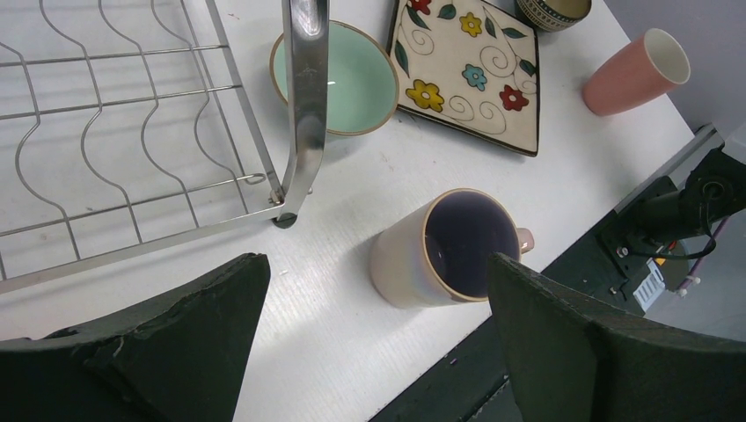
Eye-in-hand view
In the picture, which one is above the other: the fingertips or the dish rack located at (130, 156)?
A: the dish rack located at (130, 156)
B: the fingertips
A

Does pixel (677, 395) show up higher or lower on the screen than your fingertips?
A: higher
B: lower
B

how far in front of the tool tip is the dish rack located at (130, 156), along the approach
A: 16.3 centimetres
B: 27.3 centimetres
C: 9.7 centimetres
A

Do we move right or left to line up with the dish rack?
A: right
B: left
B

